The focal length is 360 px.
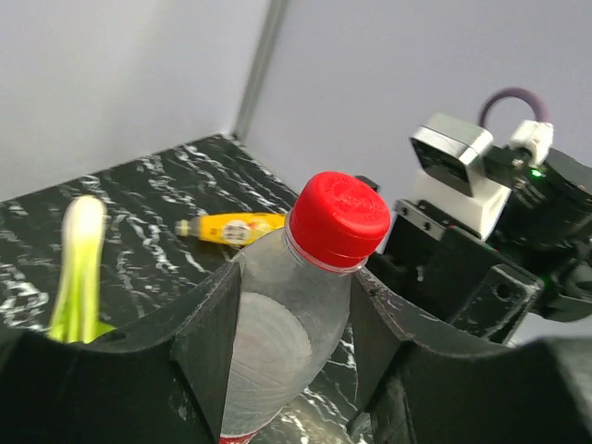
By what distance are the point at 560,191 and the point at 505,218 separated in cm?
3.9

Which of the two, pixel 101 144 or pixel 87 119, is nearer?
pixel 87 119

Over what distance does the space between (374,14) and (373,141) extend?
0.837ft

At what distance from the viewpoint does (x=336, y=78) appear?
32.04 inches

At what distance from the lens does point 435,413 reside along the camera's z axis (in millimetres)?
59

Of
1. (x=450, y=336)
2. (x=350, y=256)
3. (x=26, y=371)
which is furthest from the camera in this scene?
(x=350, y=256)

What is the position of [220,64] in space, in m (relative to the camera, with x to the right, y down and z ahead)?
(-0.174, -0.366, 0.815)

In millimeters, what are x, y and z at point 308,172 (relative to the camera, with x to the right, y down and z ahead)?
(30, -140, 961)

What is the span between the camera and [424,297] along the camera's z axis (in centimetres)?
24.1

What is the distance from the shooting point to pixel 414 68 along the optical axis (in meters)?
0.715

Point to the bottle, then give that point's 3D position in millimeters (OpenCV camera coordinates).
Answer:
(277, 351), at (-8, 50, 143)

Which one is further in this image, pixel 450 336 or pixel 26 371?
pixel 450 336

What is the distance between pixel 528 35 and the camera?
594 mm

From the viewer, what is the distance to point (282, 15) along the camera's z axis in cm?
81.9

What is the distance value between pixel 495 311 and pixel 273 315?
0.124 metres

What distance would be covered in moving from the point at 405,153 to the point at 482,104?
17.7 cm

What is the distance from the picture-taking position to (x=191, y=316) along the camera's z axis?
0.293 ft

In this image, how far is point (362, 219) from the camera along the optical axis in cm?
11.6

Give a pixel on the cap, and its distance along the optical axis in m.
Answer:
(339,218), 0.113 m
